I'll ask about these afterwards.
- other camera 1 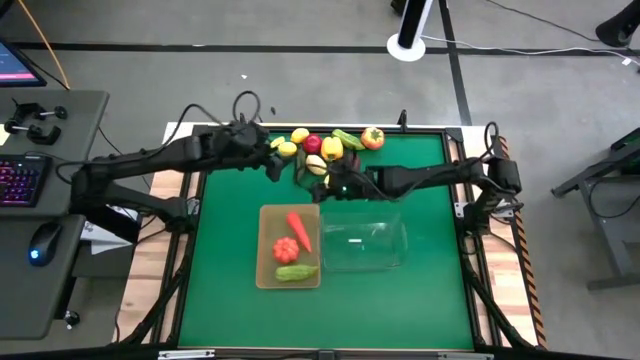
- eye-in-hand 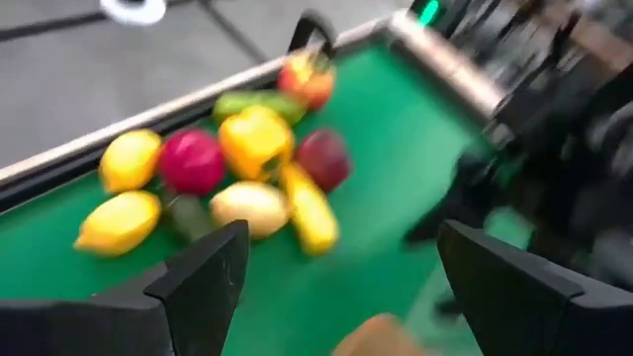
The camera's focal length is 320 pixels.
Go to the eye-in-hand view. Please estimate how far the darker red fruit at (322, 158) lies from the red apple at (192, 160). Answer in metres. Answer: 0.148 metres.
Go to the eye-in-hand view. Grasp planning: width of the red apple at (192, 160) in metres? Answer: 0.064 metres.
